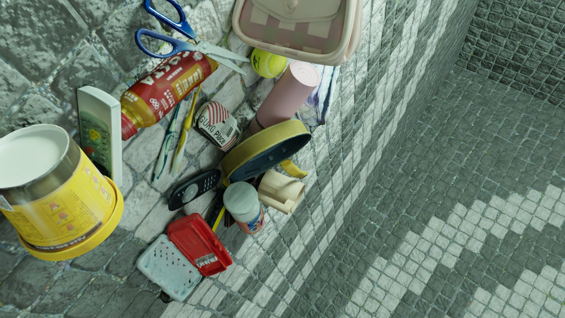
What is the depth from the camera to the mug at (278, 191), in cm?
104.6
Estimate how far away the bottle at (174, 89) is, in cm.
55.3
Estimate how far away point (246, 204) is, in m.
0.882
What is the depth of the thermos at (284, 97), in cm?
80.7
